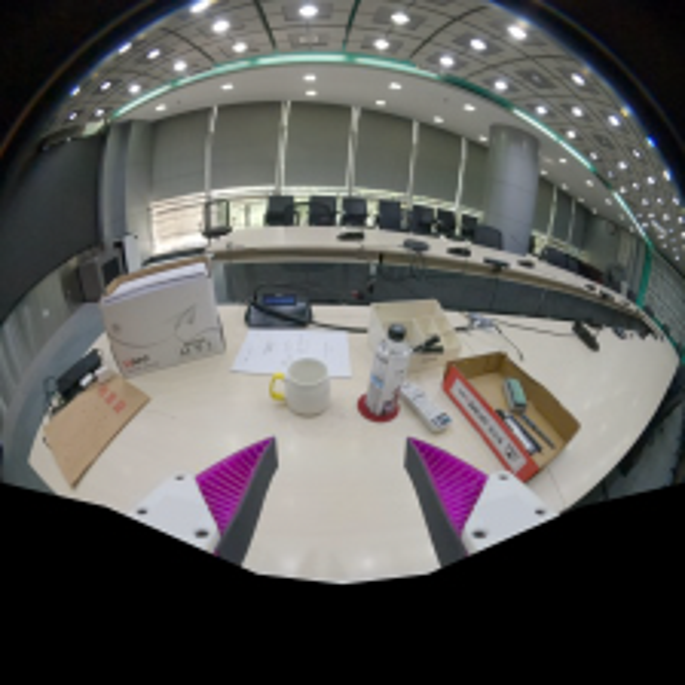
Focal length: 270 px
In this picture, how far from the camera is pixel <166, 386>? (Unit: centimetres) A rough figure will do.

Around 53 centimetres.

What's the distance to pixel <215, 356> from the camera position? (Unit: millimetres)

Around 654 millimetres.

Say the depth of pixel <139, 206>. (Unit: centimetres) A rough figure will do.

Around 316 centimetres.

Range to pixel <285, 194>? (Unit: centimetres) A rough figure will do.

Around 434 centimetres.

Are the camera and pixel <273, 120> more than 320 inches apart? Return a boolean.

False

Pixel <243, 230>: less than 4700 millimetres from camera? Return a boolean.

True

